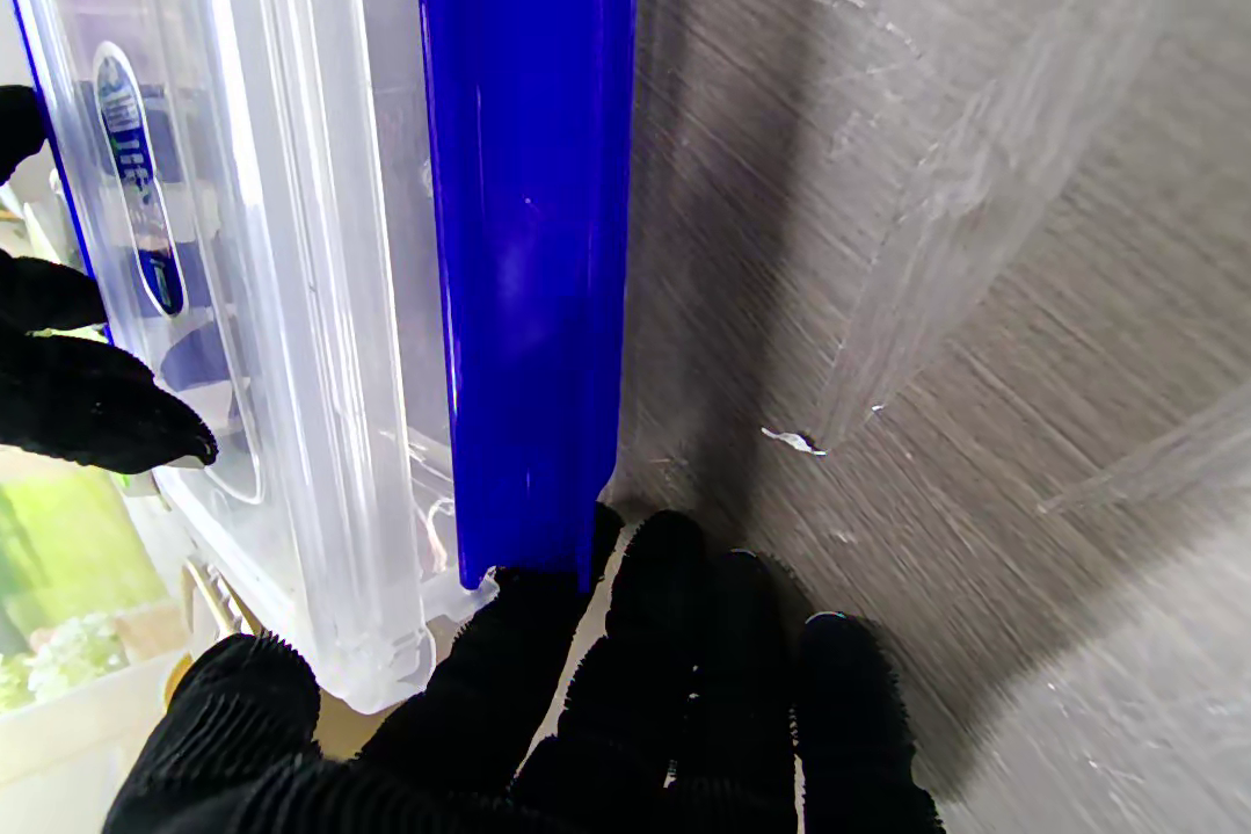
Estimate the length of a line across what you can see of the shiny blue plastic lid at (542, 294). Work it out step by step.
Physical size ≈ 2.8 cm
Edges: (442, 294), (624, 294)
Size in pixels = 624 - 442 = 182 px
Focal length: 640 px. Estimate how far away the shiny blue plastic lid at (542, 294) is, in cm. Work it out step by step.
Distance = focal length * physical size / size in pixels = 640 * 2.8 / 182 = 9.8 cm
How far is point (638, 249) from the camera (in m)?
0.128
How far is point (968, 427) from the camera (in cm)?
9.5
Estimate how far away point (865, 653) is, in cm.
11.0
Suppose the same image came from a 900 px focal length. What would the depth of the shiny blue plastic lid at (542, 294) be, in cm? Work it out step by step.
Distance = focal length * physical size / size in pixels = 900 * 2.8 / 182 = 13.8 cm
